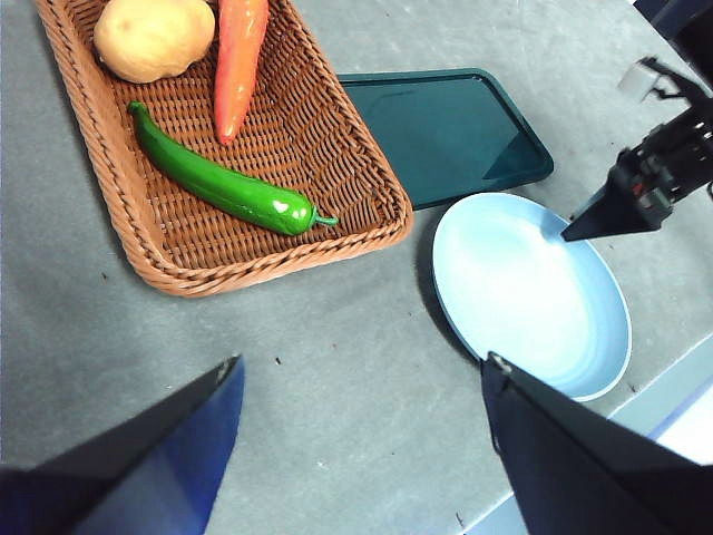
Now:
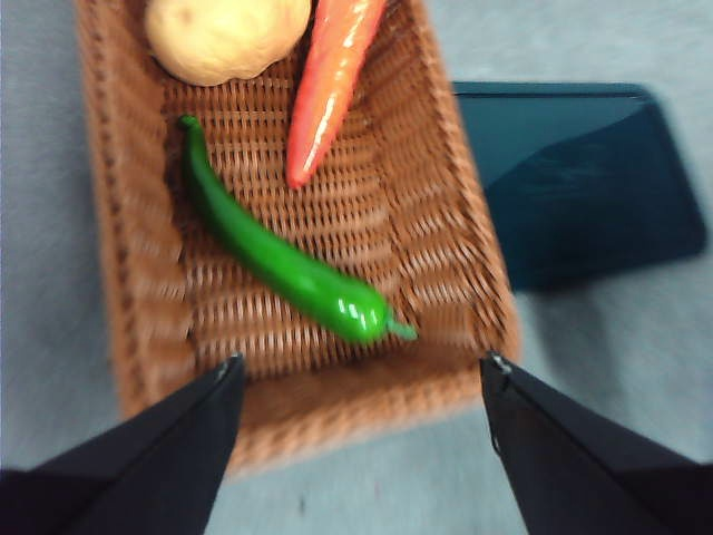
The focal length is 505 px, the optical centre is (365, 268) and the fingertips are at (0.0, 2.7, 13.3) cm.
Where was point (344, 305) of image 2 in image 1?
[279, 204]
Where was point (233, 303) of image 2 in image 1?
[194, 222]
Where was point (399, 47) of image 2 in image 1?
[286, 43]
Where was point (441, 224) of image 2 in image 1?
[340, 149]
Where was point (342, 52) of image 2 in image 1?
[244, 44]
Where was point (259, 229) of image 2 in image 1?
[205, 163]
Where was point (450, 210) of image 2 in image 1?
[345, 138]
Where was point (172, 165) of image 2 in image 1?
[129, 138]
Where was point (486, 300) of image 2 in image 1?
[381, 187]
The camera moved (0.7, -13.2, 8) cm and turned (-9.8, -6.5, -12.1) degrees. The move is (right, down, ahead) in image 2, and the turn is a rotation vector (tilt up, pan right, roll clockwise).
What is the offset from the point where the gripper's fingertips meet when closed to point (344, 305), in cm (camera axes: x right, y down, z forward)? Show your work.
Match in image 1: (279, 204)
Lens distortion: small
Corrected for the turn = (279, 204) rotated by (9.8, 6.5, 12.1) degrees = (360, 104)
Shift in y = 104 - 305 = -201 px
Pixels from centre = 104 - 268 = -164 px
Depth = (focal length · move down - pixels from centre · move ahead) / shift = (505 · (-13.2) - (-164) · 8) / (-201) = (-6666 - (-1312)) / (-201) = -5354 / (-201) = 26.6 cm
Right of the camera = (x - centre x) · depth / focal length = (344 - 365) · 26.6 / 505 = -1.1 cm
Down from the camera = (y - centre y) · depth / focal length = (305 - 268) · 26.6 / 505 = 1.9 cm
From the fingertips = (right, down, depth) - fingertips = (-1.1, 1.9, 26.6) - (0.0, 2.7, 13.3) = (-1.1, -0.8, 13.3) cm
Between the fingers? no
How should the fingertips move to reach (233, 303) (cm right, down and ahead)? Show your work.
Match in image 1: (194, 222)
Lens distortion: small
Corrected for the turn = (194, 222) rotated by (9.8, 6.5, 12.1) degrees = (273, 106)
Shift in y = 106 - 303 = -197 px
Pixels from centre = 106 - 268 = -162 px
Depth = (focal length · move down - pixels from centre · move ahead) / shift = (505 · (-13.2) - (-162) · 8) / (-197) = (-6666 - (-1296)) / (-197) = -5370 / (-197) = 27.3 cm
Right of the camera = (x - centre x) · depth / focal length = (233 - 365) · 27.3 / 505 = -7.1 cm
Down from the camera = (y - centre y) · depth / focal length = (303 - 268) · 27.3 / 505 = 1.9 cm
From the fingertips = (right, down, depth) - fingertips = (-7.1, 1.9, 27.3) - (0.0, 2.7, 13.3) = (-7.1, -0.8, 14.0) cm
Between the fingers? no
